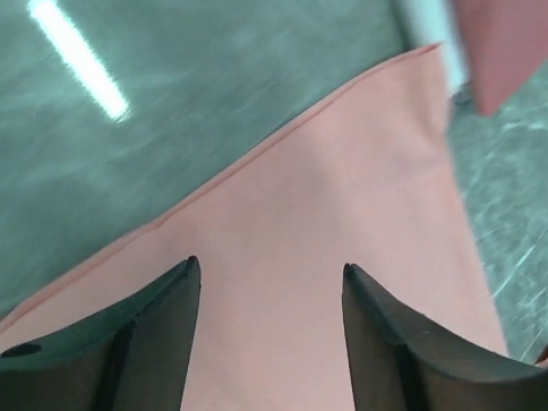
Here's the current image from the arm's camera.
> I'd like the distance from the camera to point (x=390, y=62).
31.9 cm
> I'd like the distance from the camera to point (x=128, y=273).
27.0 cm
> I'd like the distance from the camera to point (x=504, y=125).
39.7 cm
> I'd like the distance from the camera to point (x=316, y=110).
30.8 cm
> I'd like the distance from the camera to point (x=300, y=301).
33.2 cm
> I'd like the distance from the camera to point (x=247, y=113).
28.5 cm
